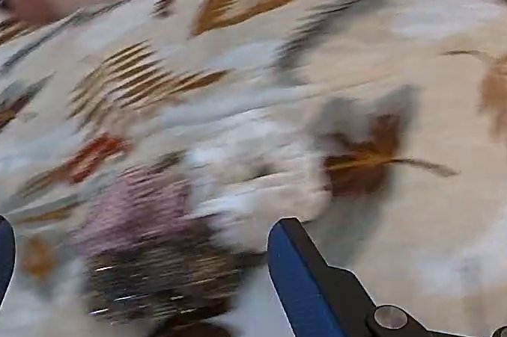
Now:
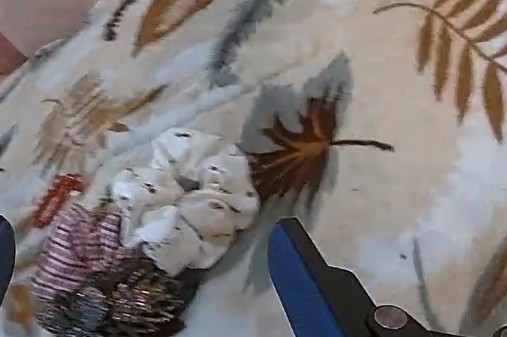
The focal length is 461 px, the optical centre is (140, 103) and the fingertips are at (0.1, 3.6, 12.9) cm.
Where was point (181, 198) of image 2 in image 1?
[251, 180]
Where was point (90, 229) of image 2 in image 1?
[143, 193]
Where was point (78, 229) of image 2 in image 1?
[128, 191]
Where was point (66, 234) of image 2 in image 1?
[112, 194]
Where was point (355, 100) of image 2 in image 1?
[419, 126]
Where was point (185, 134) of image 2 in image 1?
[262, 120]
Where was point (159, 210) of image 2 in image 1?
[230, 186]
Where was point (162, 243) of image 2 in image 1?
[233, 220]
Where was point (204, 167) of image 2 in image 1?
[278, 154]
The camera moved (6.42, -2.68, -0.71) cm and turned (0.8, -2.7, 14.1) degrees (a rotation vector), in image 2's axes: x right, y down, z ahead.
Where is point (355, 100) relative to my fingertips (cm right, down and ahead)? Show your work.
In image 1: (419, 126)
Lens distortion: too large to triangulate
Depth ≈ 26.5 cm
Right of the camera ≈ 13.4 cm
Down from the camera ≈ -0.2 cm
Offset = (right, down, depth) − fingertips = (13.4, -0.2, 26.5) − (0.1, 3.6, 12.9) = (13.3, -3.8, 13.6) cm
Between the fingers? no
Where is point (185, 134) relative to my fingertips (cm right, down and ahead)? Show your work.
In image 1: (262, 120)
Lens distortion: small
Without the rotation = (262, 120) rotated by (-0.8, 2.7, -14.1) degrees = (287, 93)
Disparity in x = 287 − 185 = 102 px
Pixels from centre = 287 − 140 = 147 px
Depth = (focal length × move right − pixels from centre × move ahead) ÷ disparity = (461 × 6.42 − 147 × (-0.71)) ÷ 102 = (2959.62 − (-104.37)) ÷ 102 = 3063.99 ÷ 102 = 30.0 cm
Right of the camera = (x − centre x) × depth ÷ focal length = (185 − 140) × 30.0 ÷ 461 = 2.9 cm
Down from the camera = (y − centre y) × depth ÷ focal length = (134 − 103) × 30.0 ÷ 461 = 2.0 cm
Offset = (right, down, depth) − fingertips = (2.9, 2.0, 30.0) − (0.1, 3.6, 12.9) = (2.8, -1.6, 17.1) cm
Between the fingers? no
